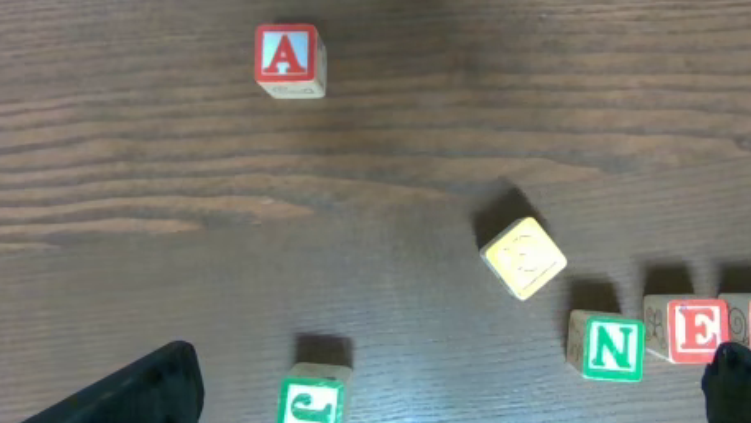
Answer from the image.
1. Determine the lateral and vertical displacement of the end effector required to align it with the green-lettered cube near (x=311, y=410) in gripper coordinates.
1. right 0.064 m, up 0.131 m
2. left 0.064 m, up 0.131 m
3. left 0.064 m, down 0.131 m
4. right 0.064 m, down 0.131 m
3
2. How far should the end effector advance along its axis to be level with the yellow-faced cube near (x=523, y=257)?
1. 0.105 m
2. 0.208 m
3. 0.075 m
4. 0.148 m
4
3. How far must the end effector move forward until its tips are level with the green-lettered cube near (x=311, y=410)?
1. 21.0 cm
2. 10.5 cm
2
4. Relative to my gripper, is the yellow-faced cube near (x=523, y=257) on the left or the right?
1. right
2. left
1
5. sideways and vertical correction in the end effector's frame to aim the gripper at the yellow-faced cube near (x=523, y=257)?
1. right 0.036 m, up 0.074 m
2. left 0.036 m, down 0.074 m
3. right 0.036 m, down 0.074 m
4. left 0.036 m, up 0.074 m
3
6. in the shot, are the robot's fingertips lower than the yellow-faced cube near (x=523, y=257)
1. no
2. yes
2
